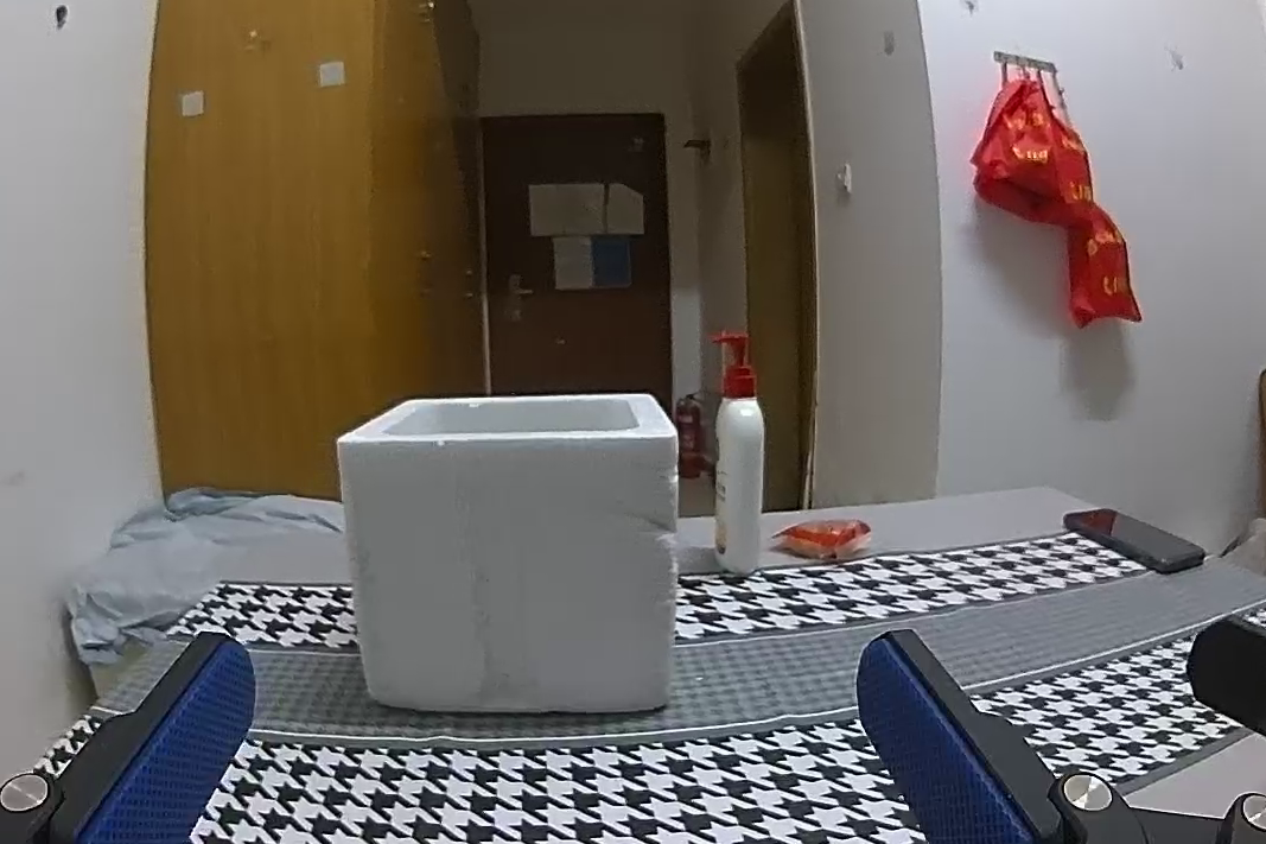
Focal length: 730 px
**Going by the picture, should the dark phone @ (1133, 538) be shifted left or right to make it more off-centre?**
right

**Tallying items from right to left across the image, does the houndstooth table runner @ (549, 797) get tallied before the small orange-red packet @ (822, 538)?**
no

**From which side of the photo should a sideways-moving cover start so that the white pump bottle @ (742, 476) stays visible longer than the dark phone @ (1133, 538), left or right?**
right

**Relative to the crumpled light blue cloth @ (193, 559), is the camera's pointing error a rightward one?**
yes

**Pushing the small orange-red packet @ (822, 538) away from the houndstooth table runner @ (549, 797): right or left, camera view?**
right

